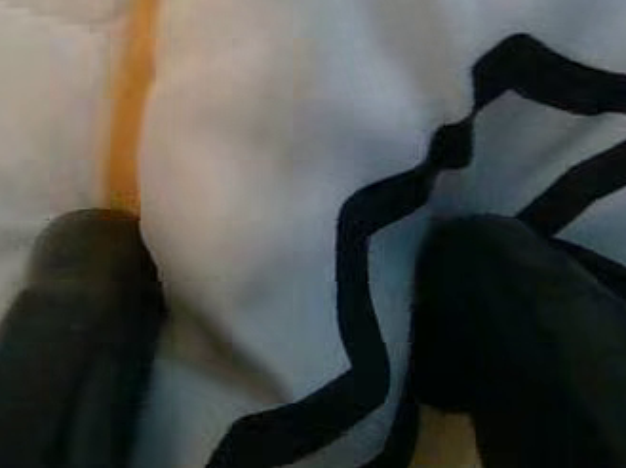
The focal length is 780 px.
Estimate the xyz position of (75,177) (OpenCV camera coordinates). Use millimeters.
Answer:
(-30, -7, 93)

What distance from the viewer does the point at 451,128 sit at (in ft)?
0.28

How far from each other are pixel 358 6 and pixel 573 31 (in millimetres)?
25

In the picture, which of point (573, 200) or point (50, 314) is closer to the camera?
point (50, 314)

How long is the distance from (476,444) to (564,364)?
1.9cm

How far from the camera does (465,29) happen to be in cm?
8.1

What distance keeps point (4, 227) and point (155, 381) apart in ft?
0.10

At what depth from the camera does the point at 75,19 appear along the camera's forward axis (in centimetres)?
8.8

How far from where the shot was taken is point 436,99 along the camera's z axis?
0.08 meters

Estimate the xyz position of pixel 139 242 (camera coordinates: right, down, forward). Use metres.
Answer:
(-0.020, 0.001, 0.085)

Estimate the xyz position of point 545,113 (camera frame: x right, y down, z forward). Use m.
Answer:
(0.026, -0.014, 0.089)

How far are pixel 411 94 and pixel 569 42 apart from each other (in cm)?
1.9

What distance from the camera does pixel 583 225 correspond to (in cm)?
9.7

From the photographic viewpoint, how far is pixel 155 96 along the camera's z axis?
0.258 feet

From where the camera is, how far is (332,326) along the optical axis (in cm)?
8.2

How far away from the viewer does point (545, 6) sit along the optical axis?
0.269ft

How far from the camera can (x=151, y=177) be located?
80 millimetres

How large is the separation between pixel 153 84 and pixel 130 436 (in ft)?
0.12
